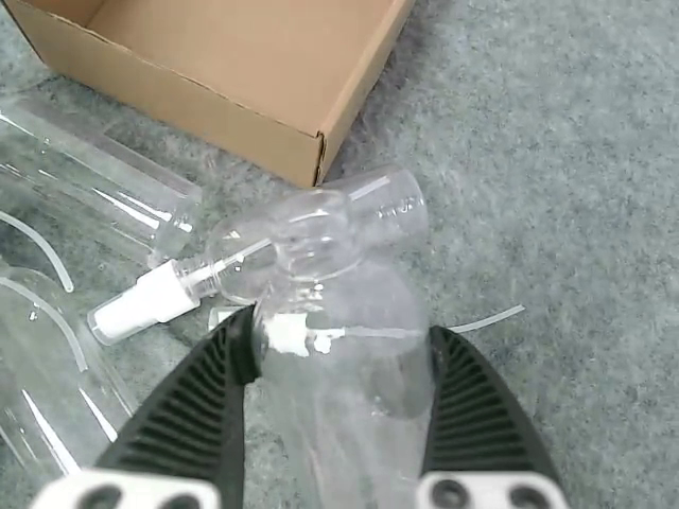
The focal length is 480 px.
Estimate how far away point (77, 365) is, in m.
0.209
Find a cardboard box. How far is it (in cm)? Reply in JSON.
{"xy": [267, 79], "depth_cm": 26.2}
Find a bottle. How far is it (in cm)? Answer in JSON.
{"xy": [341, 322], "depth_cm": 12.5}
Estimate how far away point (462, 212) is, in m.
0.253
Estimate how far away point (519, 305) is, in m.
0.240
